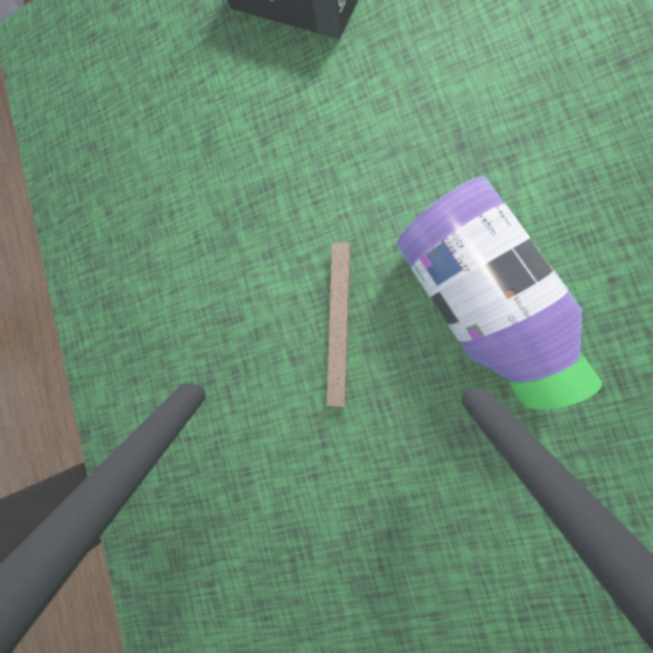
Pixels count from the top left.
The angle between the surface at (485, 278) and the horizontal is 20 deg.
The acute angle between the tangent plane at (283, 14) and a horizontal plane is 90 deg.
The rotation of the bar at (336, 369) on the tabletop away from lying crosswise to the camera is 88 deg.
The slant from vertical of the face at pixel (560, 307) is 69 deg.
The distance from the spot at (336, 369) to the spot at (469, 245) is 9 centimetres.
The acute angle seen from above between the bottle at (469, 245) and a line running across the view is 59 deg.
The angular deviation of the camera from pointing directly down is 10 deg.
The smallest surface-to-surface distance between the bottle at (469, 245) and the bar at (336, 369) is 3 centimetres.
